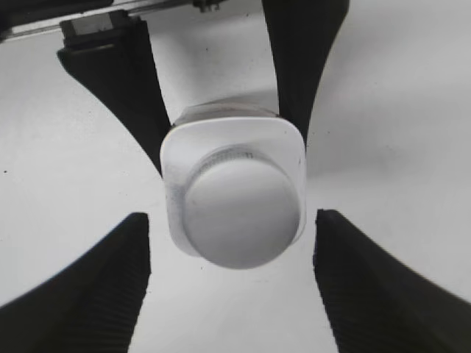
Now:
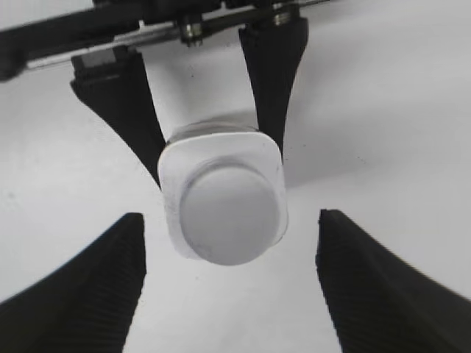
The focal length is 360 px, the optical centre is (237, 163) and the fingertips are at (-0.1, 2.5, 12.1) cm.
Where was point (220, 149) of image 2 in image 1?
[233, 136]
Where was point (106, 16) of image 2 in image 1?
out of view
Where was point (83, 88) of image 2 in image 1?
[71, 59]
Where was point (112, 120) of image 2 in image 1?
[106, 97]
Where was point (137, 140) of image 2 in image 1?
[135, 121]
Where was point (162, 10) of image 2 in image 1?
out of view
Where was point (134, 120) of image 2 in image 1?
[133, 99]
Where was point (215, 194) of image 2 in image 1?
[225, 188]
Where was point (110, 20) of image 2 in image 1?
out of view
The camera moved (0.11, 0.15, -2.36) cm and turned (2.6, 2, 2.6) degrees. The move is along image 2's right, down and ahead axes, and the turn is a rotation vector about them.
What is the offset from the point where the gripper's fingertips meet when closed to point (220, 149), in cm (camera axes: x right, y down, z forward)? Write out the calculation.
Same point in image 1: (233, 136)
Lens distortion: small
Corrected for the turn = (233, 136) rotated by (-2.6, -2, -2.6) degrees = (220, 153)
Shift in y = 153 - 149 = 4 px, too small to triangulate
Estimated depth ≈ 14.2 cm
Right of the camera = (x - centre x) * depth / focal length = (220 - 237) * 14.2 / 360 = -0.7 cm
Down from the camera = (y - centre y) * depth / focal length = (149 - 163) * 14.2 / 360 = -0.6 cm
From the fingertips = (right, down, depth) - fingertips = (-0.7, -0.6, 14.2) - (-0.1, 2.5, 12.1) = (-0.6, -3.1, 2.1) cm
If I closed now, would that point be between the fingertips? no
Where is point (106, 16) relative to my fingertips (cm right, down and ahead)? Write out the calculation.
Same point in image 1: out of view, so can't triangulate
Estimated depth ≈ 11.4 cm
Right of the camera = (x - centre x) * depth / focal length = (106 - 237) * 11.4 / 360 = -4.1 cm
Down from the camera = (y - centre y) * depth / focal length = (16 - 163) * 11.4 / 360 = -4.7 cm
From the fingertips = (right, down, depth) - fingertips = (-4.1, -4.7, 11.4) - (-0.1, 2.5, 12.1) = (-4.0, -7.2, -0.7) cm
If I closed now, would that point be between the fingertips? no
